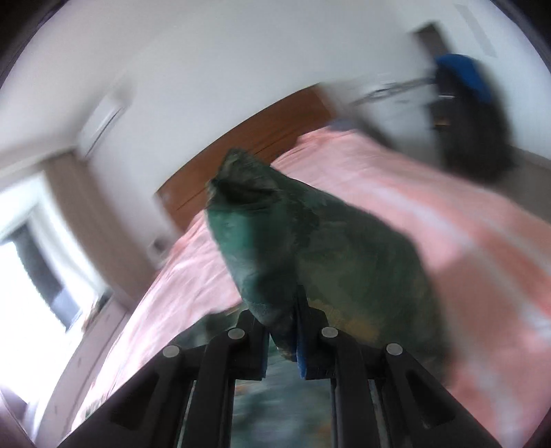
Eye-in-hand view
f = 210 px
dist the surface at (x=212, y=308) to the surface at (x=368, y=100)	160.4 cm.
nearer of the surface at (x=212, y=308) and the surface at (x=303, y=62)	The surface at (x=212, y=308).
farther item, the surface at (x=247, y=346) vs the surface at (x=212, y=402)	The surface at (x=247, y=346).
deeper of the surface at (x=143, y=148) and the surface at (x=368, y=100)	The surface at (x=143, y=148).
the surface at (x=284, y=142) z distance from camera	151.0 cm.
